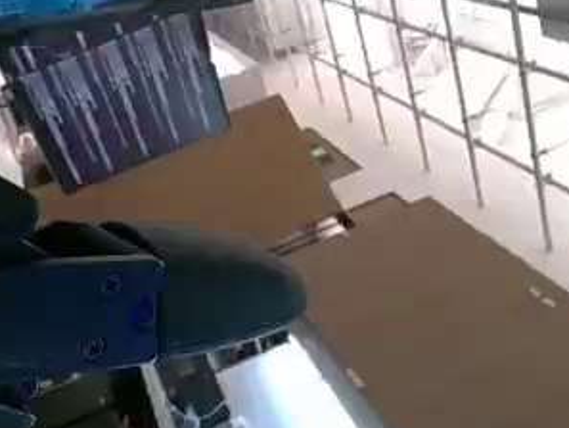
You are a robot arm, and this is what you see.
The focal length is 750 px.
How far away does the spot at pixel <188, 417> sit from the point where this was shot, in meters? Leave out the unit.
2.80

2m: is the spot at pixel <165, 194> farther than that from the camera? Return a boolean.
true

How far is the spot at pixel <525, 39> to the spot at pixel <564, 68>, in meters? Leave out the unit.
0.29

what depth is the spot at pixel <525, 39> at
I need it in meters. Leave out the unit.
4.18

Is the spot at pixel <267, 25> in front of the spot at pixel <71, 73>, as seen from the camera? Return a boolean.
false

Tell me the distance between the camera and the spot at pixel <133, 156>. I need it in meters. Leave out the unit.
1.40

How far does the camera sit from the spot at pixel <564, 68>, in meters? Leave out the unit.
3.99

